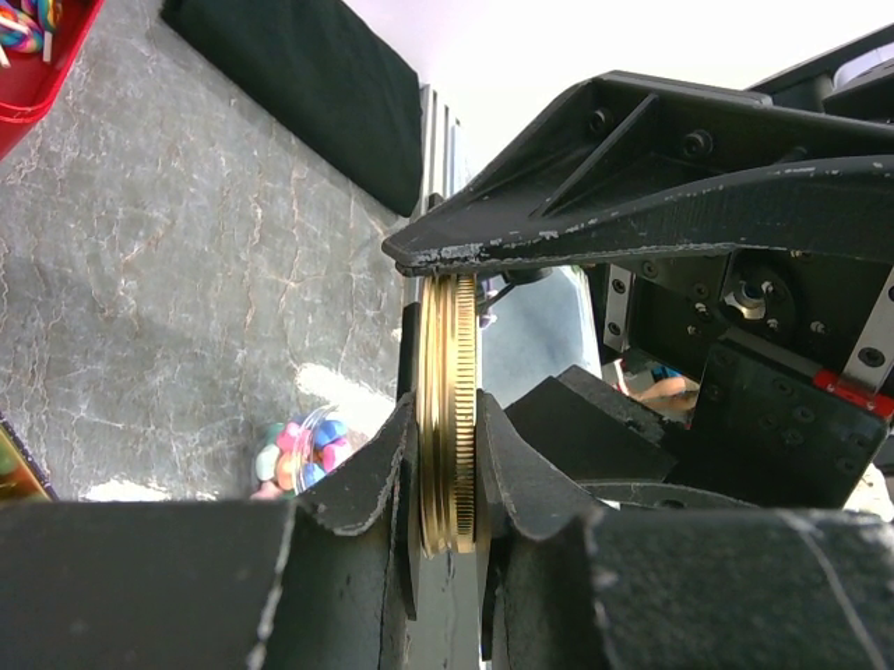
Depth-wise, along the approach, the red plastic bin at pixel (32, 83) lies in front of the fingers by 22.0 cm.
